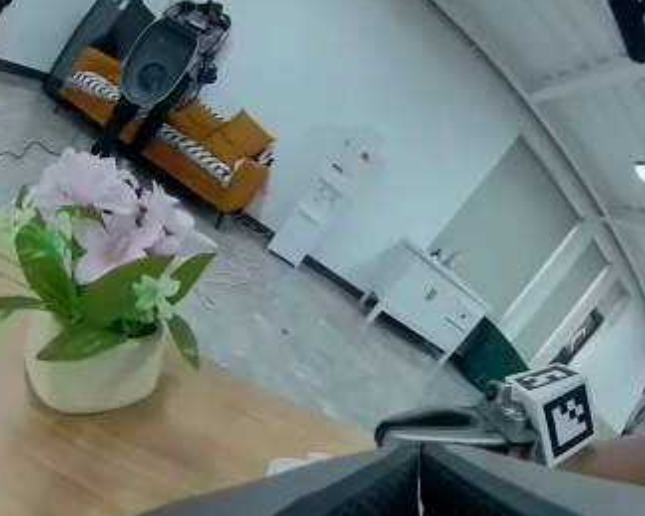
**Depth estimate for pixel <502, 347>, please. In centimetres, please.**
257.2 centimetres

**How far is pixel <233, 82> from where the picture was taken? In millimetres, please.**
2629 millimetres

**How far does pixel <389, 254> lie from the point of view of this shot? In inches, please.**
117.8 inches

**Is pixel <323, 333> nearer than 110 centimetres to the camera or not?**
No

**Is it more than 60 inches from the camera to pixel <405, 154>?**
Yes

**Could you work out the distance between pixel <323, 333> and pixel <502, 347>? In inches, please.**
78.4 inches

